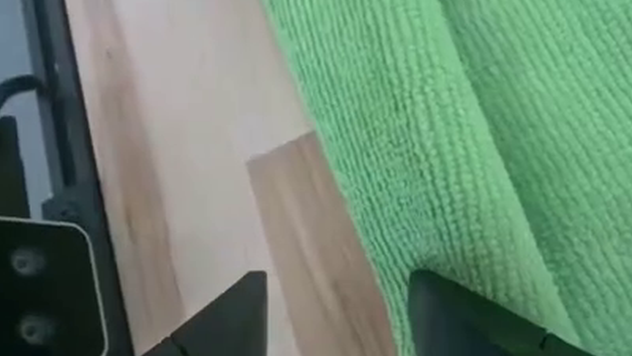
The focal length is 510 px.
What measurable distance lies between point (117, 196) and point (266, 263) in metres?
0.061

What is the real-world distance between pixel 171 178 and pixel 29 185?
0.183 ft

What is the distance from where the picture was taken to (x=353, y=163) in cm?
11.9

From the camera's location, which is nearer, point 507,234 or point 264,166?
point 507,234

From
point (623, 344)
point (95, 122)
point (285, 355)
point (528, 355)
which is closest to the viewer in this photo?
point (528, 355)

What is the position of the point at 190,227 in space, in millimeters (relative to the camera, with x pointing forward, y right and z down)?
(152, -38, 15)

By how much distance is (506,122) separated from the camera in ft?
0.377

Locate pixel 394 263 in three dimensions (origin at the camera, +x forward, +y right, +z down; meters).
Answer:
(0.114, 0.017, 0.019)

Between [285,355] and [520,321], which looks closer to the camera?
[520,321]

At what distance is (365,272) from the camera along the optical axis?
0.421ft

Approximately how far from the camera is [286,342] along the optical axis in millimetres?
133

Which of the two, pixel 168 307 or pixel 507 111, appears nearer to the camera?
pixel 507 111

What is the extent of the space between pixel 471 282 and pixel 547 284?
14mm

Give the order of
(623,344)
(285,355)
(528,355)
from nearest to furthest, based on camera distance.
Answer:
(528,355) → (623,344) → (285,355)

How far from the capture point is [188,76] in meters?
0.163

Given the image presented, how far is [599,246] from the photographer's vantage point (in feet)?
0.341

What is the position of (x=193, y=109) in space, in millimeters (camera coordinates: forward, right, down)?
(159, -38, -21)

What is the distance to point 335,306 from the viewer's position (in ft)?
0.425

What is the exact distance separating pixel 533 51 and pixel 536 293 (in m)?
0.053

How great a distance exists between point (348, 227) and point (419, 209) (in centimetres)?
2.7

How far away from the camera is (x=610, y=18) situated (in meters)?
0.113

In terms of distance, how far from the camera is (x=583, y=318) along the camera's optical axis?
0.338 feet

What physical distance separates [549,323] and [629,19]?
65 mm
